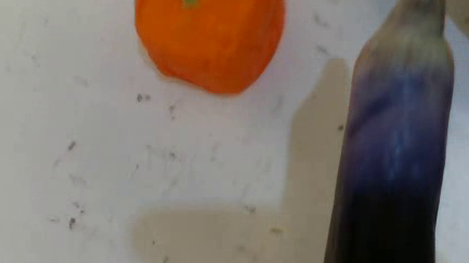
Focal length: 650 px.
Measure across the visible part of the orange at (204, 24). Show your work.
Physical span ≈ 6.7 cm
Edges: (134, 24), (284, 24)
Apparent span = 284 - 134 = 150 px
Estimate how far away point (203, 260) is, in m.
0.312
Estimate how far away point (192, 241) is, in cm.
31.3
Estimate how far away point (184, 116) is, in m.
0.313
